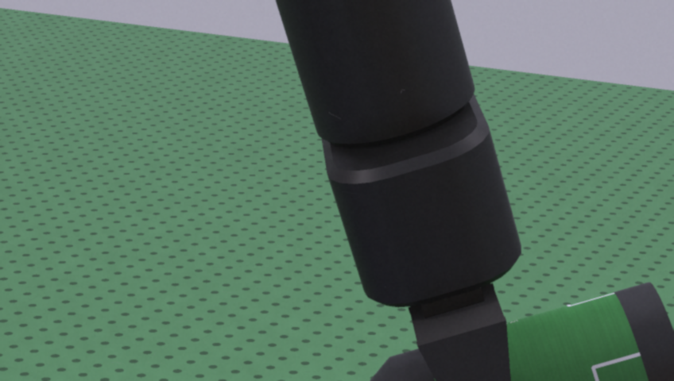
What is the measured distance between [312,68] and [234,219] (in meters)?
3.10

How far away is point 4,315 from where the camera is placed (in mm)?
3130

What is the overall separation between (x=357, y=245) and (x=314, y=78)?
2.42 inches

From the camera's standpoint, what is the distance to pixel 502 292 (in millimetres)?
3283

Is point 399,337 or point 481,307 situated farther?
point 399,337

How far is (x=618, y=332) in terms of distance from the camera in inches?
25.18

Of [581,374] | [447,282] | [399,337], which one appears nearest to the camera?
[447,282]

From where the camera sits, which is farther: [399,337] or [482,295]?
[399,337]

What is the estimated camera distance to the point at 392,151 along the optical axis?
588 millimetres

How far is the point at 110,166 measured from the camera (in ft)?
13.33

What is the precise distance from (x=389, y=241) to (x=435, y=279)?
0.071 feet

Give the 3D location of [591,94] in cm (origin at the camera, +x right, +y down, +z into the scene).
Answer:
(73.4, -27.6, 481.3)

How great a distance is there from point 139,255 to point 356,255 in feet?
9.49

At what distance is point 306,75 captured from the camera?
59.9cm

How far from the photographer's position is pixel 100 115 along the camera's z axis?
4.51m

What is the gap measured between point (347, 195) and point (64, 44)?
15.966 ft

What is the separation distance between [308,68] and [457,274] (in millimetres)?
90

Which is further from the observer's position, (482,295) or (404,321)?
(404,321)

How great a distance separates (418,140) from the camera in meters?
0.59

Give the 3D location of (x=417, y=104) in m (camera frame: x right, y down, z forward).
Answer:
(0.028, -0.030, 0.589)

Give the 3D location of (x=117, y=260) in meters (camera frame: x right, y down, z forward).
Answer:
(-0.450, 0.144, 3.424)

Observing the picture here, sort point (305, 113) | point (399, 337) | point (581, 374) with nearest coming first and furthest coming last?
point (581, 374)
point (399, 337)
point (305, 113)

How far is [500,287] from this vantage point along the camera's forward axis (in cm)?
330.8
